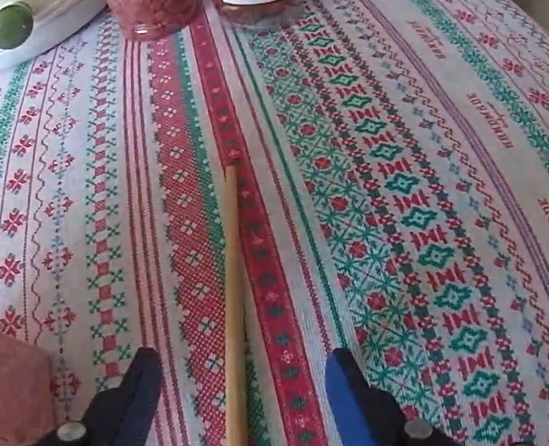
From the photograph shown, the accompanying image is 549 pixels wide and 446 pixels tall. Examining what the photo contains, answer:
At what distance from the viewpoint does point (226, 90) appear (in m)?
0.198

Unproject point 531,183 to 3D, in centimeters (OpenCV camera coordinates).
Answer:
(12.5, -2.2, 15.5)

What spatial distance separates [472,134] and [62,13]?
0.277 m

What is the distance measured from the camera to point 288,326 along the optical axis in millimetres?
136

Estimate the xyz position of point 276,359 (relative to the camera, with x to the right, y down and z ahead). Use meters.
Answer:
(0.001, 0.049, 0.131)

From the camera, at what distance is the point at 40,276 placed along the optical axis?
0.511 feet

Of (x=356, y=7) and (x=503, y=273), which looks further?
(x=356, y=7)

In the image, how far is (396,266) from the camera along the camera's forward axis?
0.143 m

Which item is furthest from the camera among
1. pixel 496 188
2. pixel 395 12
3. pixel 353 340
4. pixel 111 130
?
pixel 395 12

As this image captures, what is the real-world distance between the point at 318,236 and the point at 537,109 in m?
0.157

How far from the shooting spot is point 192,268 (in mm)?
151

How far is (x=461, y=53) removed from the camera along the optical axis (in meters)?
0.201

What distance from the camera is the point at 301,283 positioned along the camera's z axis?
0.472 feet

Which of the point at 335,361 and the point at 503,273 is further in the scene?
the point at 503,273

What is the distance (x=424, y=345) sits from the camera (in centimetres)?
12.8

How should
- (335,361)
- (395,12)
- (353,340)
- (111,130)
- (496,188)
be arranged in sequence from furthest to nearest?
(395,12) → (111,130) → (496,188) → (353,340) → (335,361)

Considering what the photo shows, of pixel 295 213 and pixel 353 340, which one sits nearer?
pixel 353 340

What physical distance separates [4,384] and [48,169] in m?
0.127

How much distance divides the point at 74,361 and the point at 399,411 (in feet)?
0.417

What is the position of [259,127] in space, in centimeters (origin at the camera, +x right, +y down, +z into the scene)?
(-0.7, -4.7, 18.4)

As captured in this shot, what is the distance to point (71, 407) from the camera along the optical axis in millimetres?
126

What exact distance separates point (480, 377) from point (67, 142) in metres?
0.234
